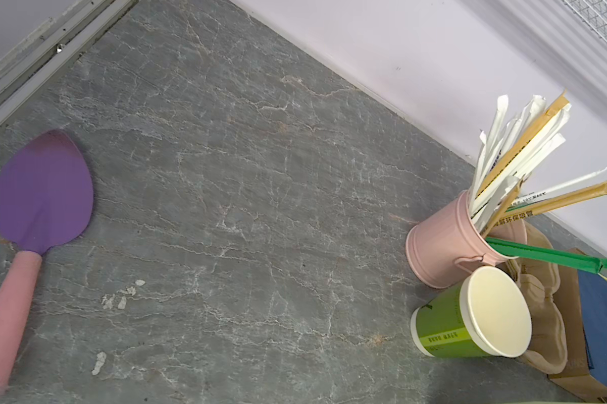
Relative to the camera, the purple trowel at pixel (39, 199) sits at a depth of 30cm.
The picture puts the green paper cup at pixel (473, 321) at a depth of 33cm.
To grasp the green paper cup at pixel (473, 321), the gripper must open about 8cm.
